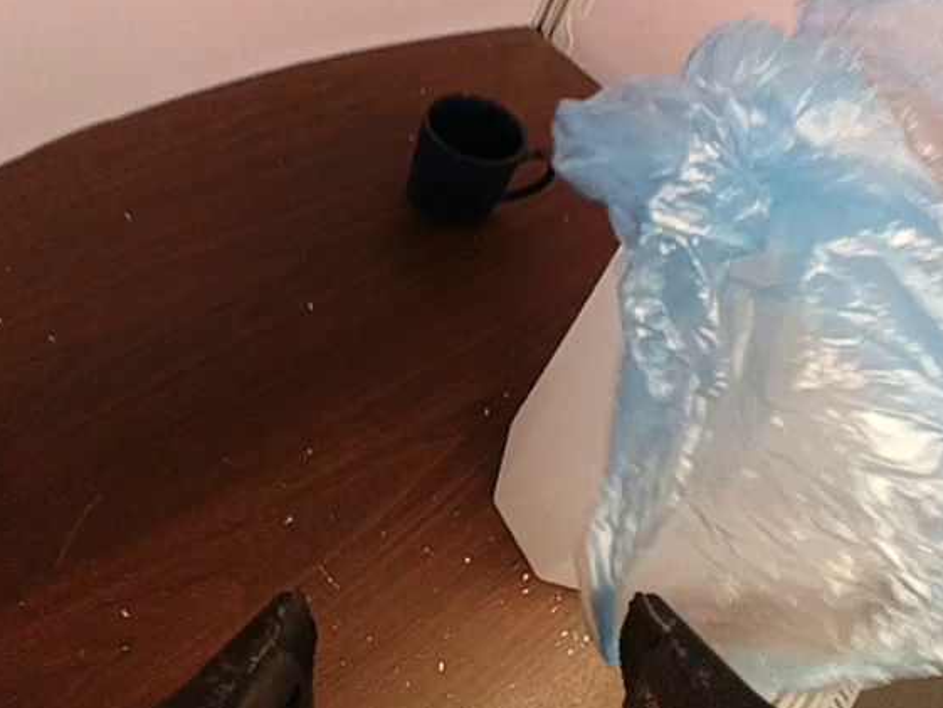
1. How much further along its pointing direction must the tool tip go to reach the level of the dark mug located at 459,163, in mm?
Roughly 377 millimeters
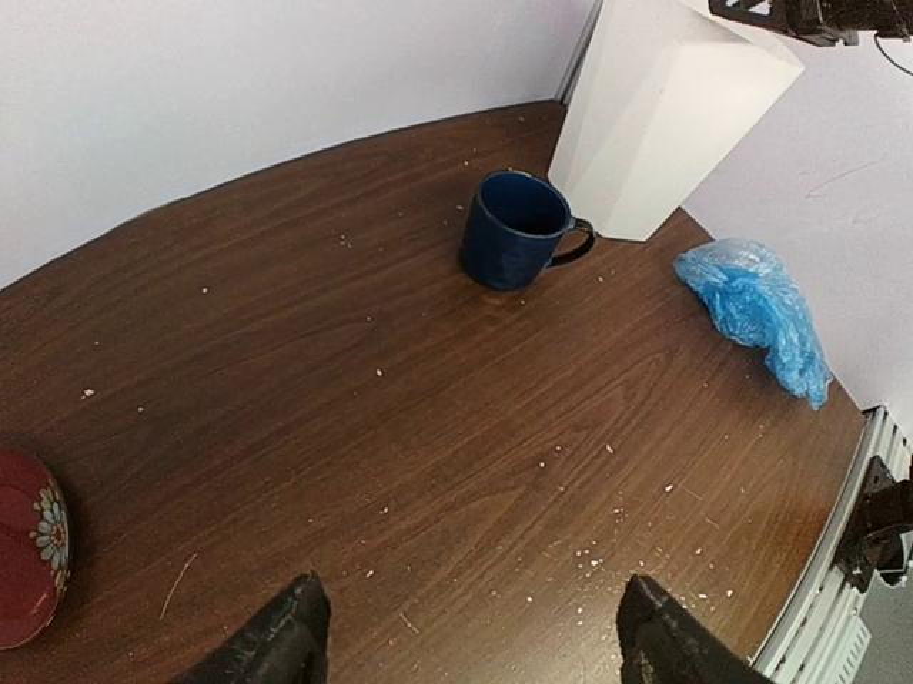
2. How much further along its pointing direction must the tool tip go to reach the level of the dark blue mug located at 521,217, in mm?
Roughly 416 millimeters
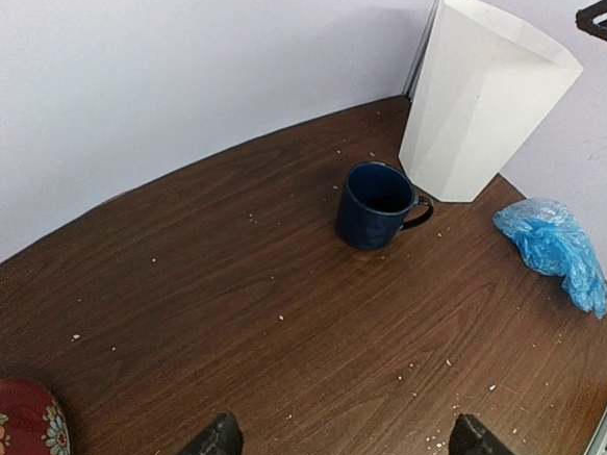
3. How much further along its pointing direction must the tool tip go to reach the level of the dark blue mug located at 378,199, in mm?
Roughly 402 millimeters
